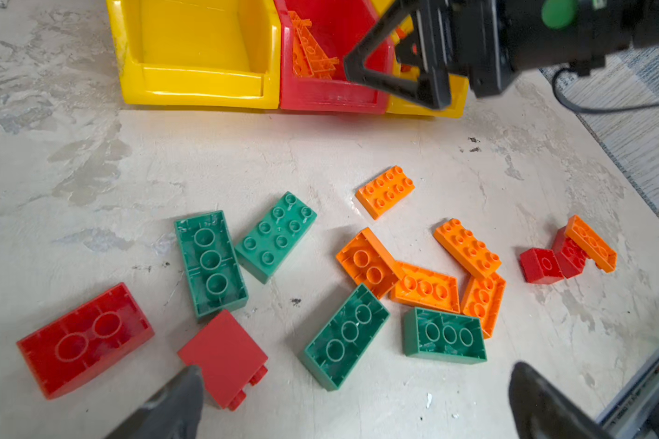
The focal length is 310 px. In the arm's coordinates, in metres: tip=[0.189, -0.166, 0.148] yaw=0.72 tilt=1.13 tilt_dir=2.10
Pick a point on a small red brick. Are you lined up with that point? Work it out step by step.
Small red brick: at (222, 357)
Where the gripper would land if lowered straight down: (269, 410)
Gap right in the image ≈ -0.035 m
Gap up in the image ≈ 0.022 m
Image right, in the arm's axes = (cos(yaw), sin(yaw)) = (cos(0.72), sin(0.72)) = (0.752, 0.659)
Image up, in the arm's axes = (-sin(yaw), cos(yaw)) = (-0.659, 0.752)
Move = gap right × image right + gap up × image up = -0.035 × (0.752, 0.659) + 0.022 × (-0.659, 0.752) = (-0.041, -0.007) m
Goal = tip + move = (0.189, -0.166) + (-0.041, -0.007) = (0.148, -0.173) m
Distance to move = √((-0.041)² + (-0.007)²) = 0.042 m
Lined up (within 0.02 m)? 0.042 ≥ 0.02, so no
